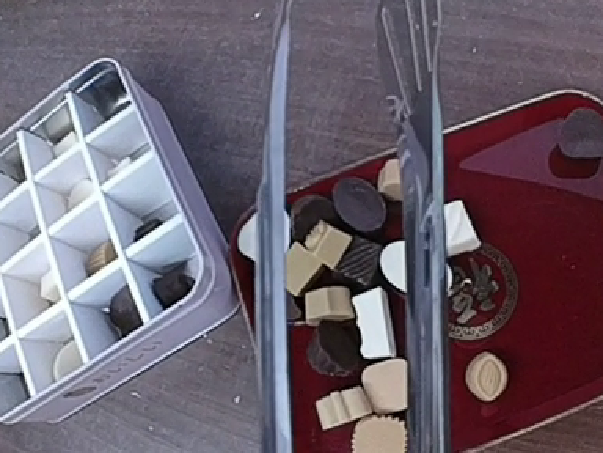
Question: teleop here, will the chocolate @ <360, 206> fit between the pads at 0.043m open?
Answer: Yes.

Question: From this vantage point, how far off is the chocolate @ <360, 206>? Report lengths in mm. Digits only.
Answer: 291

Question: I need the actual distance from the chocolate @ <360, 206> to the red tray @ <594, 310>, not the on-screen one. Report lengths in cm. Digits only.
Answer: 14.3

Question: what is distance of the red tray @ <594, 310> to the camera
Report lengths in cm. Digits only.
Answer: 27.2

